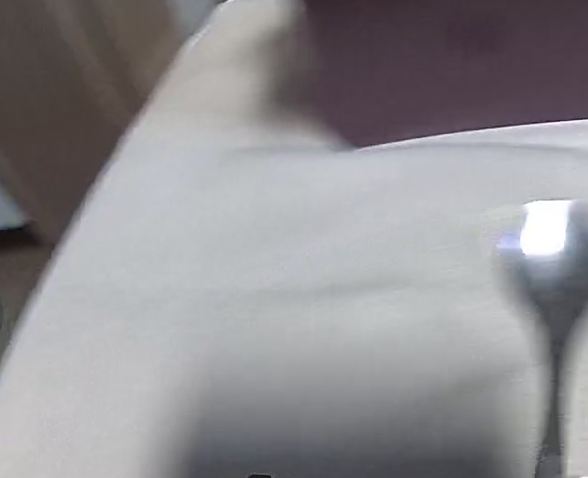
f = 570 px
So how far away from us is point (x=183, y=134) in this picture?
Approximately 23.2 centimeters.

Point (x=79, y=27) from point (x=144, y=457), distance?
Approximately 21.2 centimeters.

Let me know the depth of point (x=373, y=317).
Approximately 15.0 centimeters.

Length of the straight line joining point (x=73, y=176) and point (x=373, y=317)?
Approximately 26.6 centimeters.

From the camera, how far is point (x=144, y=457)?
Approximately 14.1 centimeters.

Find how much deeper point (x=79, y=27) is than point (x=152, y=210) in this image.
Approximately 5.1 centimeters.

